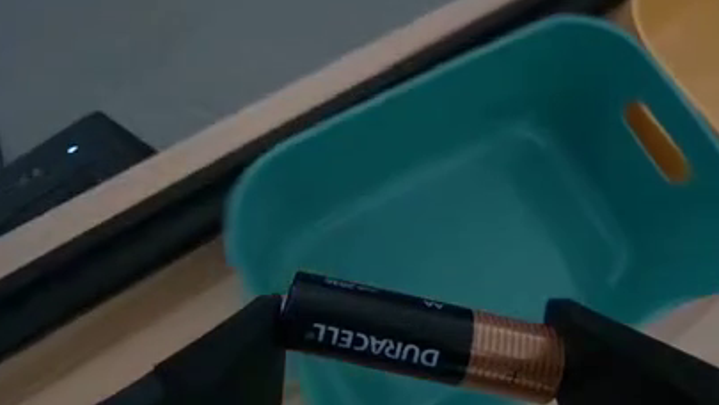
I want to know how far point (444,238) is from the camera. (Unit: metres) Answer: Close to 0.22 m.
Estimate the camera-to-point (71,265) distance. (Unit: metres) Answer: I'd estimate 0.19 m.
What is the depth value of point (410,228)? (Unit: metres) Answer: Roughly 0.22 m.
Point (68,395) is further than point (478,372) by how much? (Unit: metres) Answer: Roughly 0.10 m farther from the camera.
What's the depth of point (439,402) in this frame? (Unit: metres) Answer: 0.20 m, roughly.
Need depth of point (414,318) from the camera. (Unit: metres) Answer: Roughly 0.09 m from the viewpoint.
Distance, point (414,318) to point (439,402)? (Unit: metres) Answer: About 0.12 m, straight-line.
